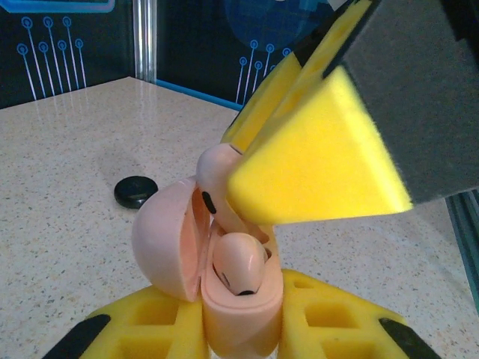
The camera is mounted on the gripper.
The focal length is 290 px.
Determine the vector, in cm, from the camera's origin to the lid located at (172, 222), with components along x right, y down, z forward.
[-1.5, 1.0, 6.5]
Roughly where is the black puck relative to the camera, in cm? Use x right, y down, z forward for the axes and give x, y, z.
[-12.0, 1.3, 32.9]
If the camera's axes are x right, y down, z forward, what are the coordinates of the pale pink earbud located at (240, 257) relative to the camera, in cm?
[0.0, 1.8, 6.6]
